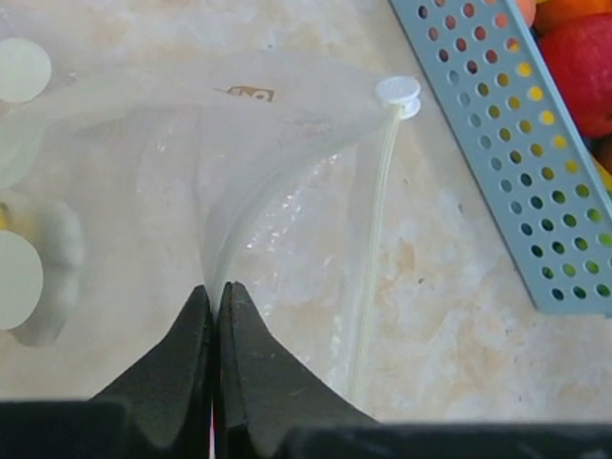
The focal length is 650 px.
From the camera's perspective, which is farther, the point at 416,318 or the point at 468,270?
the point at 468,270

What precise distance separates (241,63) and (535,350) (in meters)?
0.261

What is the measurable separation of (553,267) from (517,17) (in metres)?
0.151

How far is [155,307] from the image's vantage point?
0.312 meters

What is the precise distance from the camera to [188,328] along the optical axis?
0.372 feet

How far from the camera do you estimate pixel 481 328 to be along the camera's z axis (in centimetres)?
41.6

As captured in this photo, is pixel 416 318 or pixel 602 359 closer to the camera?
pixel 416 318

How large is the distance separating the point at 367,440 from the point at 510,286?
1.378 ft

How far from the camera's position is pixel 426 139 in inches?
16.59

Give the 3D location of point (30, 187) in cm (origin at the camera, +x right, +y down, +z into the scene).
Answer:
(-12.8, -2.0, 28.4)

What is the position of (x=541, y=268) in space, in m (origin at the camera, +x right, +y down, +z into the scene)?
(0.143, 0.024, 0.420)

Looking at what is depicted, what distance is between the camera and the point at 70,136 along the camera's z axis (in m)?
0.303

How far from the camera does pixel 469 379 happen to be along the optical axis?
0.404 meters

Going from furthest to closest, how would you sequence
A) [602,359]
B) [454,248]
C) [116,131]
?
1. [602,359]
2. [454,248]
3. [116,131]

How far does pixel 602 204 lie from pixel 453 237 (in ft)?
0.286

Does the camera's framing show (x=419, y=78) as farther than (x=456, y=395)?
Yes

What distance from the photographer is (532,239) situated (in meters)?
0.413

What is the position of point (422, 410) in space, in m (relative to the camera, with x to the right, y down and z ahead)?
(0.065, 0.103, 0.381)

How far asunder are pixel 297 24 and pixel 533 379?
0.876ft

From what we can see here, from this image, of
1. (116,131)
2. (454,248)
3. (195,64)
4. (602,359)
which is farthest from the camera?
(602,359)

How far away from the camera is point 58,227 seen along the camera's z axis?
29.0 centimetres

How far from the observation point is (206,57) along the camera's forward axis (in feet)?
1.145
